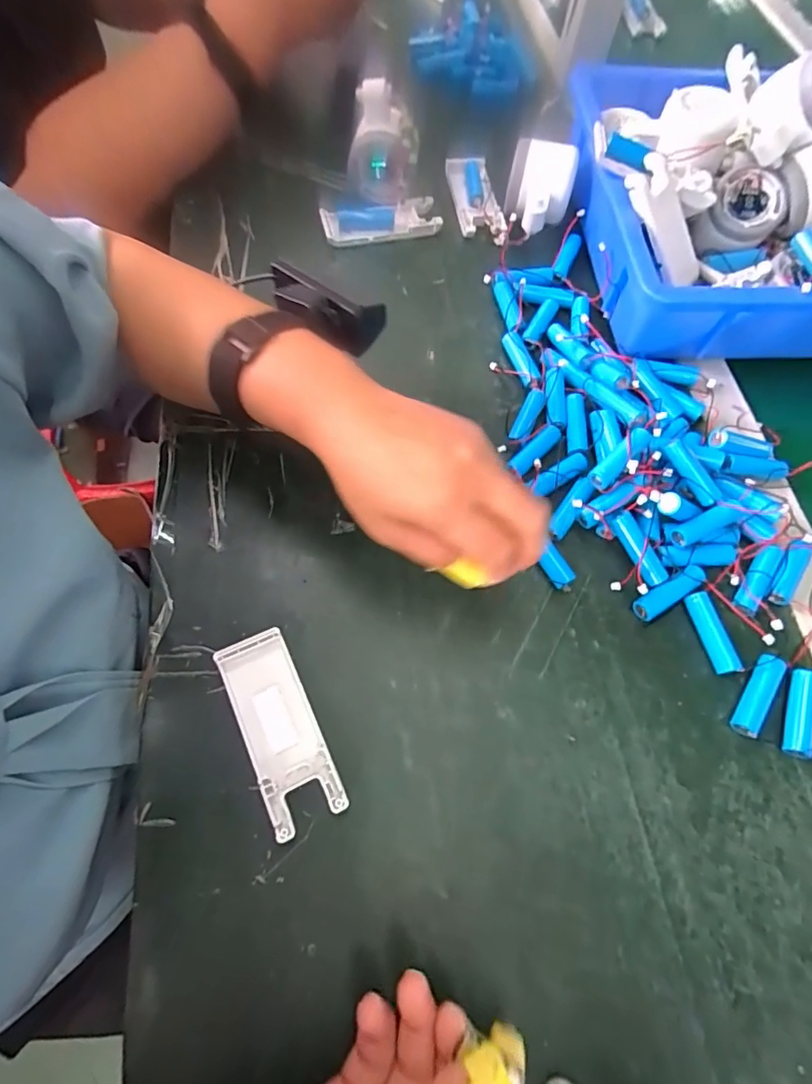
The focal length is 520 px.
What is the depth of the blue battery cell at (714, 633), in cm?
32.5
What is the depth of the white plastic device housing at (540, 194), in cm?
45.2
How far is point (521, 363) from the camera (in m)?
0.404
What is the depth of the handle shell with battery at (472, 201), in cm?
49.1
